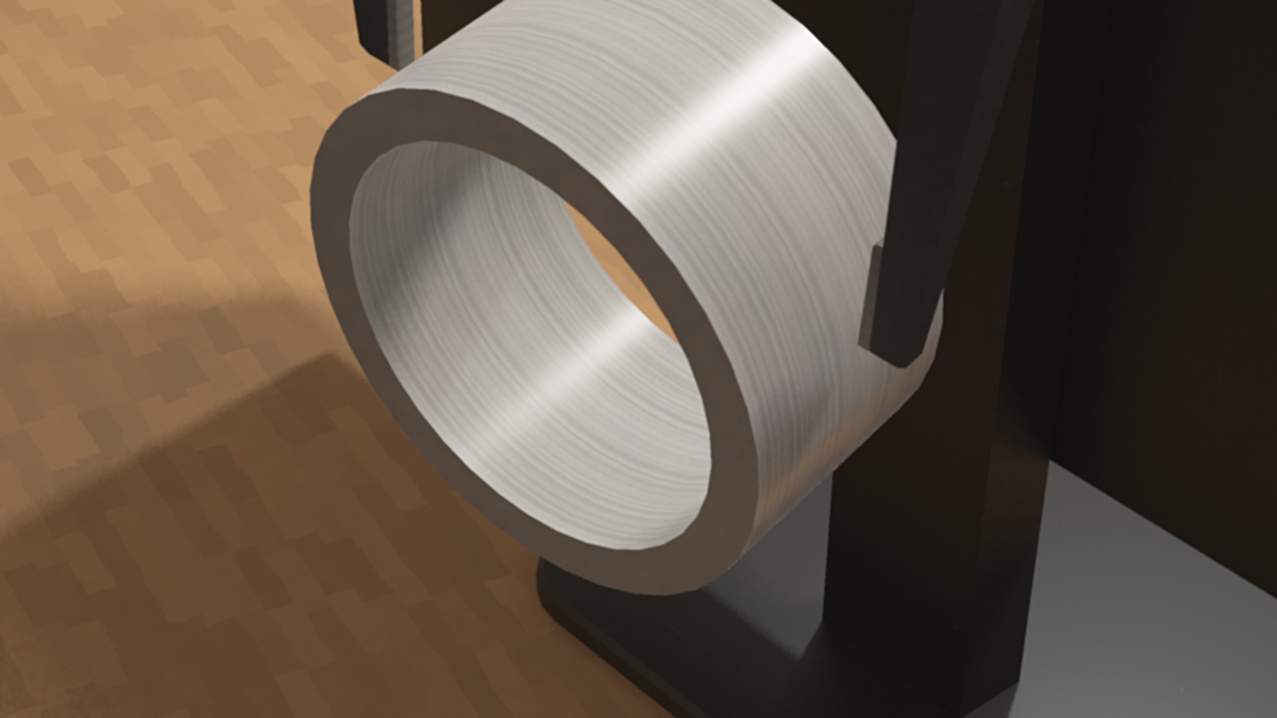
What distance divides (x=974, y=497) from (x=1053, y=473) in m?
0.142

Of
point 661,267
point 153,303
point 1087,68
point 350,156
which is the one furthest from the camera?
point 153,303

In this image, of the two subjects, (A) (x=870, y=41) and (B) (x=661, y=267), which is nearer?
(B) (x=661, y=267)

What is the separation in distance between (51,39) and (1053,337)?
0.559 metres

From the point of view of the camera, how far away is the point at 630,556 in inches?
15.60

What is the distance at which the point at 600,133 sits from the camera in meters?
0.351

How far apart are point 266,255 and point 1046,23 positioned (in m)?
0.408

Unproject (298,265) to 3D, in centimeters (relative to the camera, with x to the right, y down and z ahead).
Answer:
(-12.4, -3.4, 88.7)

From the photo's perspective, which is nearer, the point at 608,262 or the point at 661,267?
the point at 661,267

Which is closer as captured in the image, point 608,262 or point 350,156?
point 350,156

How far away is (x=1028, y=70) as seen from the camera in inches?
22.23

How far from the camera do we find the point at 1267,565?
0.601 meters

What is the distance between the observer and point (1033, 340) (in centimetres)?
61.4

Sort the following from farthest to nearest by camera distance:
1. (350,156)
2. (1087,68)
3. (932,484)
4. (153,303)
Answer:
1. (153,303)
2. (932,484)
3. (1087,68)
4. (350,156)

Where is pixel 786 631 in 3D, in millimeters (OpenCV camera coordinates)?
(43, 79, 708)

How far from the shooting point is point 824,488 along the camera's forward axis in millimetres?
764

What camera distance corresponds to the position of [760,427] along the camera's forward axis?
1.167ft

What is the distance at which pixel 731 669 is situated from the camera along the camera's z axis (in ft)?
2.276

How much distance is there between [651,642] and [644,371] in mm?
280

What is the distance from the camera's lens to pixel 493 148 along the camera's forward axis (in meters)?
0.358

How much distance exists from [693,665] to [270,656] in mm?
124

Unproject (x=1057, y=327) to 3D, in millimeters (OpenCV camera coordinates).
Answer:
(107, -8, 619)

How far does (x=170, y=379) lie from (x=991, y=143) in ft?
1.146
